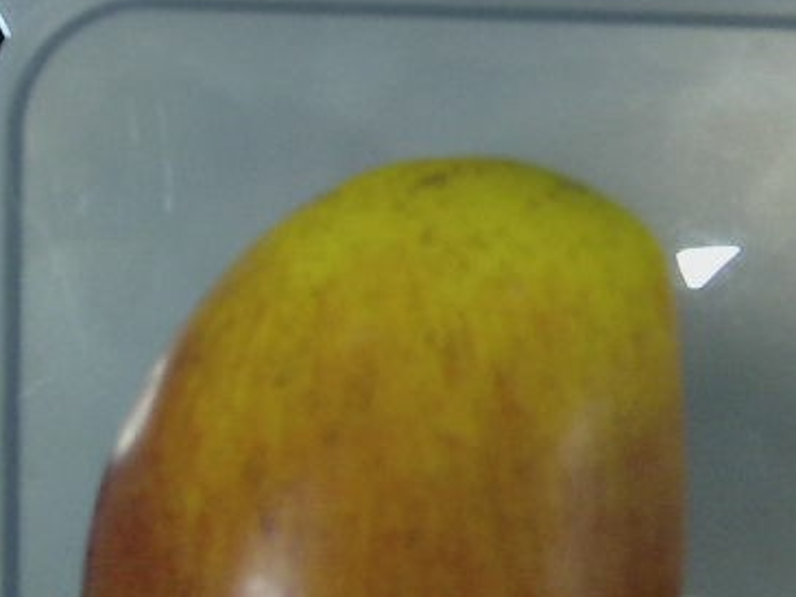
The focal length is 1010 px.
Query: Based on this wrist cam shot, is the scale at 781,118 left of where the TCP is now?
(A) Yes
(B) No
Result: (B)
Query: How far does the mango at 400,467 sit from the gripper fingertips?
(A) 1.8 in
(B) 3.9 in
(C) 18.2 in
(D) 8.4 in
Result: (A)
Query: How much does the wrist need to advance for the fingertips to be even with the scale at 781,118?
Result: 0.7 in
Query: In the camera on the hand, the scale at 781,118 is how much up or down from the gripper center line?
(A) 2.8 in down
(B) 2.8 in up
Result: (B)
